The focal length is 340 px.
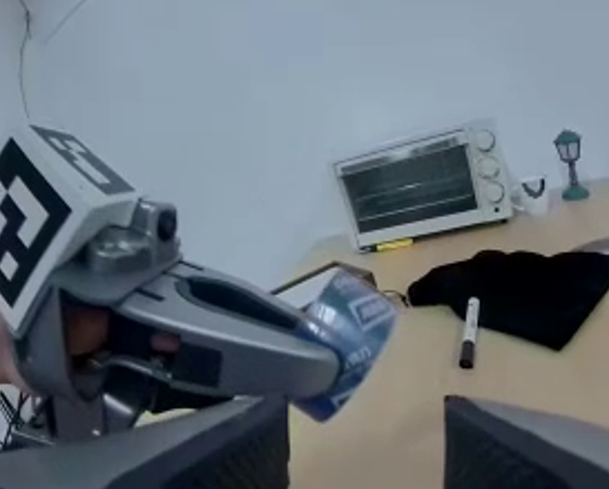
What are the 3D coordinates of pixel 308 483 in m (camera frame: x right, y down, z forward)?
(-0.003, 0.238, 0.300)

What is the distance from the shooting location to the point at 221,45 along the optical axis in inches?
43.38

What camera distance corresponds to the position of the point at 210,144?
1.242m

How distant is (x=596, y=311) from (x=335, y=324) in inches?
15.95

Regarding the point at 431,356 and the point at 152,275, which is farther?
the point at 431,356

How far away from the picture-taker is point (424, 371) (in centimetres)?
38.9

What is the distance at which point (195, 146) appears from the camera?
1271 mm

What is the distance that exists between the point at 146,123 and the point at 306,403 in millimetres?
1464

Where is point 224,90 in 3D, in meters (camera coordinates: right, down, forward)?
(-0.300, -0.548, 1.152)

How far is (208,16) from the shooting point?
3.563 feet

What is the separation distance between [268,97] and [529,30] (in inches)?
33.53

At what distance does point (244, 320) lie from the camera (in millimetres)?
157

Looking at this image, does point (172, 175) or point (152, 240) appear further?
point (172, 175)

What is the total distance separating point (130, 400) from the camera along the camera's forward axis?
6.01 inches

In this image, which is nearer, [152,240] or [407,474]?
[152,240]

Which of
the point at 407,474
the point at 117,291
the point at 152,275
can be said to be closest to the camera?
the point at 117,291

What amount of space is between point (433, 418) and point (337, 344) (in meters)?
0.233

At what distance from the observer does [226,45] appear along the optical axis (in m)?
1.096

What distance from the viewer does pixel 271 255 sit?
4.268 feet

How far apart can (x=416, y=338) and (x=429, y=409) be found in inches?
5.59

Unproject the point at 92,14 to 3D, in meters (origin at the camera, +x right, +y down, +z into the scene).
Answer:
(-1.020, -1.037, 1.288)

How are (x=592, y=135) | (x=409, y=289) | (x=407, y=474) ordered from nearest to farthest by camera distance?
(x=407, y=474) < (x=409, y=289) < (x=592, y=135)

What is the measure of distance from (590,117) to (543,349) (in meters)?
0.848
